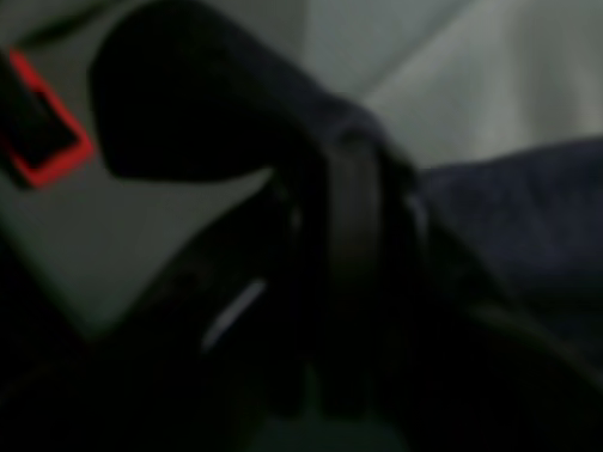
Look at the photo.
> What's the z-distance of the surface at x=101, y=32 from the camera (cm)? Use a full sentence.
From the lens, the surface at x=101, y=32 is about 28.3 centimetres away.
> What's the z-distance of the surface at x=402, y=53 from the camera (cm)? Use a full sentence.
From the lens, the surface at x=402, y=53 is about 29.5 centimetres away.
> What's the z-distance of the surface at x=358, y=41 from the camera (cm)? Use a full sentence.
From the lens, the surface at x=358, y=41 is about 29.4 centimetres away.
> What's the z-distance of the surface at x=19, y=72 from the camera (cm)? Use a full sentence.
From the lens, the surface at x=19, y=72 is about 26.8 centimetres away.
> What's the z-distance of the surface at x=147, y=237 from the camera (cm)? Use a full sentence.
From the lens, the surface at x=147, y=237 is about 25.9 centimetres away.
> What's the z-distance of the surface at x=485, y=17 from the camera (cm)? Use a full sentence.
From the lens, the surface at x=485, y=17 is about 30.5 centimetres away.
